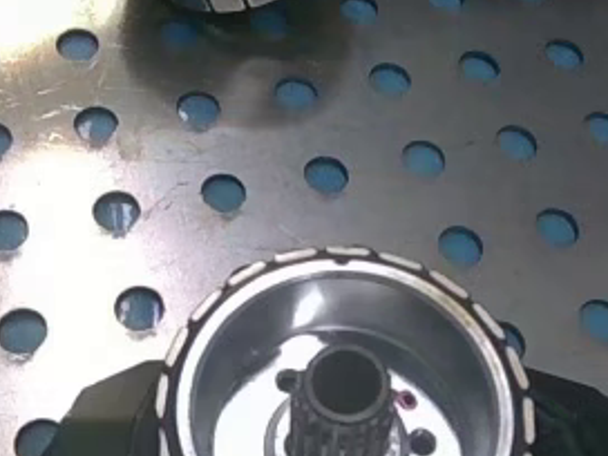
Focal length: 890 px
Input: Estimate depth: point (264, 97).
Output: 13.2 centimeters
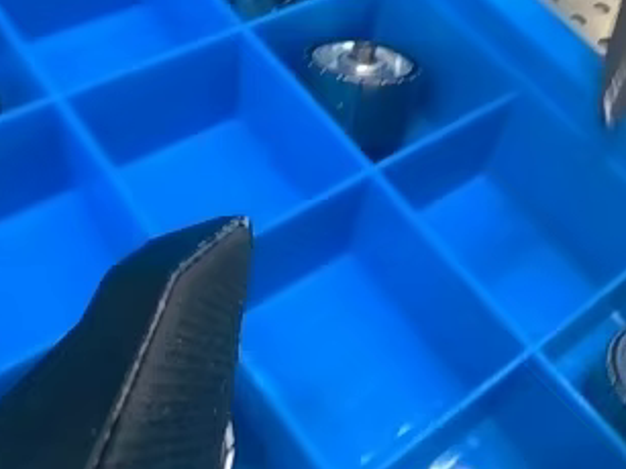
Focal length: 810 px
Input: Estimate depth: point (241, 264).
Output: 10.4 centimeters
